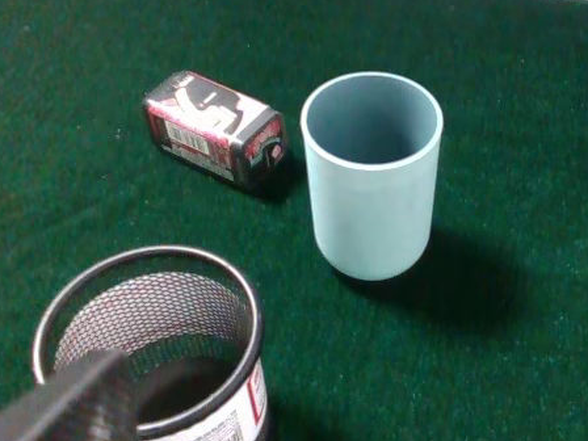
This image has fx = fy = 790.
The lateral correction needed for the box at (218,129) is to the left.
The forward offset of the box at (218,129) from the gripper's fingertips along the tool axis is 36.0 cm.
